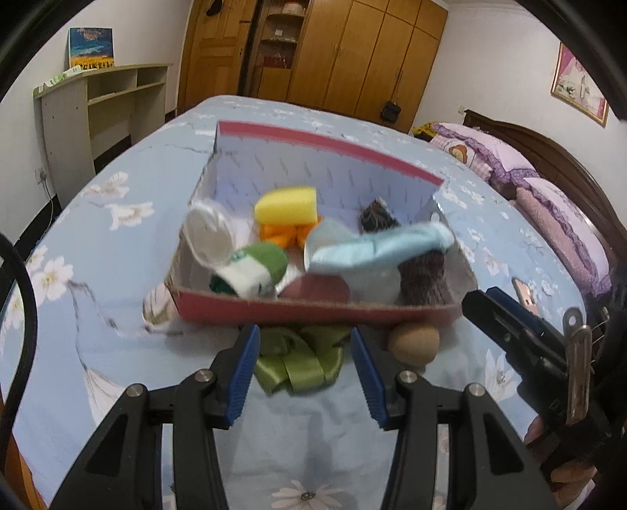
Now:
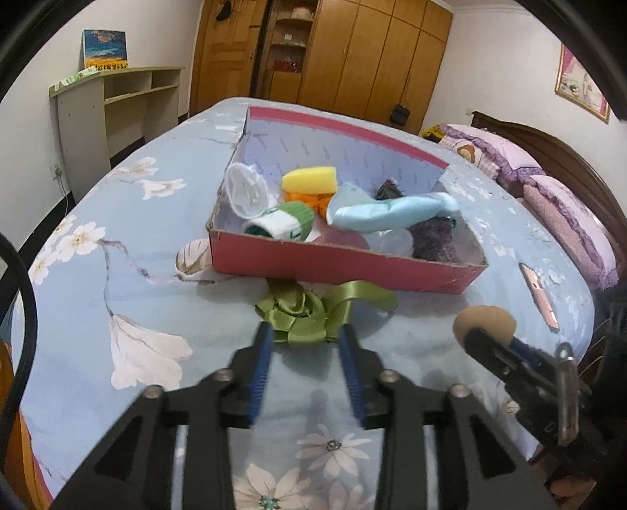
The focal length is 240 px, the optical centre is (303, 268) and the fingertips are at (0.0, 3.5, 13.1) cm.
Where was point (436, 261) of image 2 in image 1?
[425, 304]
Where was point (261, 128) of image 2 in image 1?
[233, 145]
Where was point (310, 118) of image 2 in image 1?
[289, 132]
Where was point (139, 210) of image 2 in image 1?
[105, 244]
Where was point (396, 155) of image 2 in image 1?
[386, 172]
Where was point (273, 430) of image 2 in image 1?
[248, 485]
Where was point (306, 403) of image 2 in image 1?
[279, 462]
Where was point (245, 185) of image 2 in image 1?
[207, 230]
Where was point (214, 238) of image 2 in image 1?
[175, 296]
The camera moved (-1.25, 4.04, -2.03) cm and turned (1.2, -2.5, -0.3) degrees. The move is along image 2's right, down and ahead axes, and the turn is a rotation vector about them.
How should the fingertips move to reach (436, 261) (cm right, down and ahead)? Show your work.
Same point in image 1: (425, 304)
Lens distortion: large, but it has little effect on this depth
With the camera's turn undone = (425, 304) rotated by (-1.2, 2.5, 0.3) degrees = (439, 311)
Disparity in y = 311 − 261 = 50 px
Pixels from centre = 311 − 268 = 43 px
Depth = (focal length × move down − pixels from centre × move ahead) ÷ disparity = (240 × 4.04 − 43 × (-2.03)) ÷ 50 = (969.6 − (-87.29)) ÷ 50 = 1056.89 ÷ 50 = 21.1 cm
Right of the camera ≈ 13.1 cm
Down from the camera ≈ -0.7 cm
From the fingertips = (right, down, depth) − fingertips = (13.1, -0.7, 21.1) − (0.0, 3.5, 13.1) = (13.1, -4.2, 8.0) cm
Between the fingers? no
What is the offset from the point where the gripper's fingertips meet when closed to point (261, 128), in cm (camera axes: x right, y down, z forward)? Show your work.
Same point in image 1: (233, 145)
Lens distortion: too large to triangulate
Depth ≈ 24.0 cm
Right of the camera ≈ -4.8 cm
Down from the camera ≈ -16.1 cm
From the fingertips = (right, down, depth) − fingertips = (-4.8, -16.1, 24.0) − (0.0, 3.5, 13.1) = (-4.8, -19.6, 10.9) cm
Between the fingers? no
